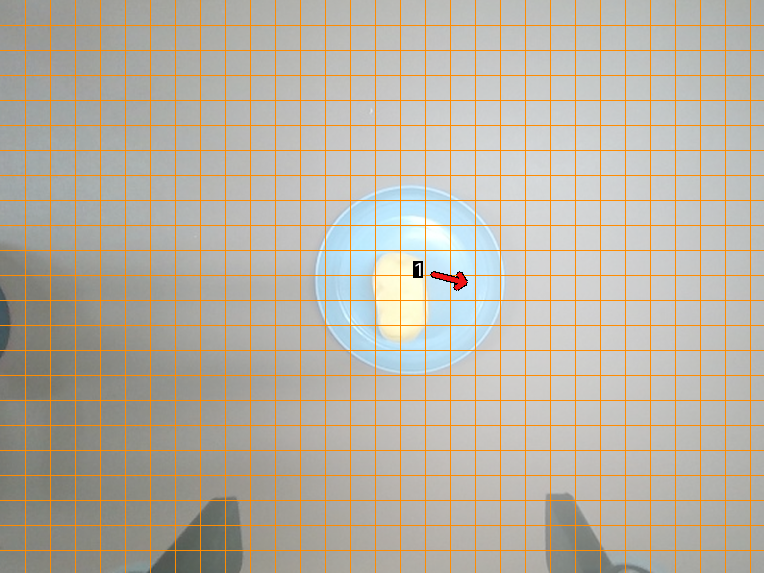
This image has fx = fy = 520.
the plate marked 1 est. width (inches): 7.8
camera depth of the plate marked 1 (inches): 21.8
